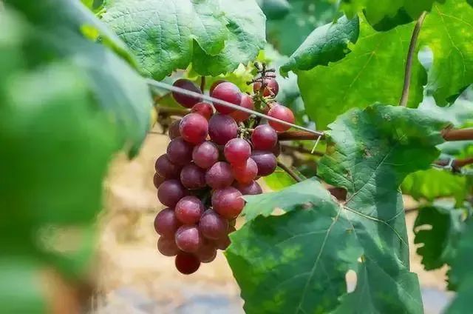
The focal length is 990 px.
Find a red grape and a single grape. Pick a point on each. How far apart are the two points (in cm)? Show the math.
Red grape: at (228, 202), depth ≈ 67.4 cm
Single grape: at (226, 96), depth ≈ 68.7 cm
Offset in the image plane ≈ 7.3 cm
Depth offset = 68.7 − 67.4 = 1.3 cm
Straight-line distance = √(offset in the image plane² + depth offset²) = √(7.3² + 1.3²) = 7.4 cm
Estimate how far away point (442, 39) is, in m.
0.792
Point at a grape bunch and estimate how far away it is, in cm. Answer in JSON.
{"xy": [214, 167], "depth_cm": 68.0}
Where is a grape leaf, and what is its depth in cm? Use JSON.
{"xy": [361, 75], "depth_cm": 83.1}
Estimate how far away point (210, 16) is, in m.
0.718
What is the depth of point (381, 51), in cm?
82.3
